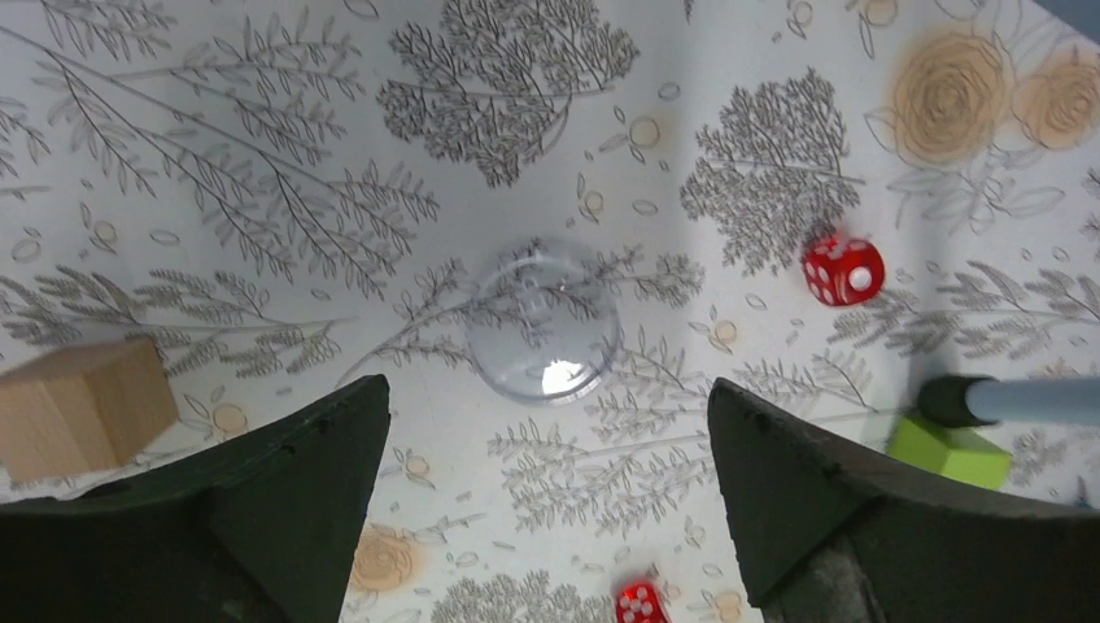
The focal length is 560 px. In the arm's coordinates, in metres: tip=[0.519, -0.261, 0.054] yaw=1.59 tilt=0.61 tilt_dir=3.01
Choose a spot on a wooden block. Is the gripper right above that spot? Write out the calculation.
Wooden block: pixel (86, 399)
Where the gripper would land: (533, 343)
Offset right in the image ≈ -0.122 m
Offset up in the image ≈ -0.003 m
Image right, in the arm's axes = (cos(yaw), sin(yaw)) = (cos(1.59), sin(1.59)) = (-0.019, 1.000)
Image up, in the arm's axes = (-sin(yaw), cos(yaw)) = (-1.000, -0.019)
Move = offset right × image right + offset up × image up = -0.122 × (-0.019, 1.000) + (-0.003) × (-1.000, -0.019) = (0.005, -0.122) m
Goal = tip + move = (0.519, -0.261) + (0.005, -0.122) = (0.524, -0.383) m
Length of the move = √(0.005² + (-0.122)²) = 0.122 m
Lined up (within 0.02 m)? 0.122 ≥ 0.02, so no
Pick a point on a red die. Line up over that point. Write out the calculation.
Red die: pixel (846, 269)
Where the gripper would land: (533, 343)
Offset right in the image ≈ 0.096 m
Offset up in the image ≈ 0.027 m
Image right, in the arm's axes = (cos(yaw), sin(yaw)) = (cos(1.59), sin(1.59)) = (-0.019, 1.000)
Image up, in the arm's axes = (-sin(yaw), cos(yaw)) = (-1.000, -0.019)
Move = offset right × image right + offset up × image up = 0.096 × (-0.019, 1.000) + 0.027 × (-1.000, -0.019) = (-0.029, 0.095) m
Goal = tip + move = (0.519, -0.261) + (-0.029, 0.095) = (0.490, -0.166) m
Length of the move = √((-0.029)² + 0.095²) = 0.099 m
Lined up before moving (within 0.02 m)? 0.099 ≥ 0.02, so no
